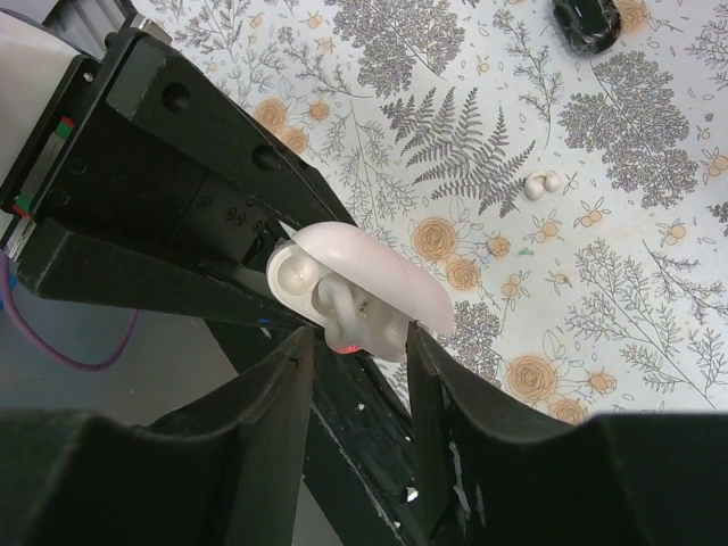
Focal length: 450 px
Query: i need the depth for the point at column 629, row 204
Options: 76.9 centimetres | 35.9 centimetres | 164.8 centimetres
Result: 35.9 centimetres
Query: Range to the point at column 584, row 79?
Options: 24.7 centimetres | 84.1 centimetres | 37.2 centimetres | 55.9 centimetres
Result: 37.2 centimetres
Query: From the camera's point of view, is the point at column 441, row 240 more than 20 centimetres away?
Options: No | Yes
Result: Yes
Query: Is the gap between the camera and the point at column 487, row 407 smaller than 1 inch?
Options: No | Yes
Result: No
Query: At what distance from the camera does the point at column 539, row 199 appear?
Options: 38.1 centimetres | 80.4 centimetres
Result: 38.1 centimetres
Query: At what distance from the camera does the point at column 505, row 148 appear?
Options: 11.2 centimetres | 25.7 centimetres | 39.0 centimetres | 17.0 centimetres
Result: 39.0 centimetres
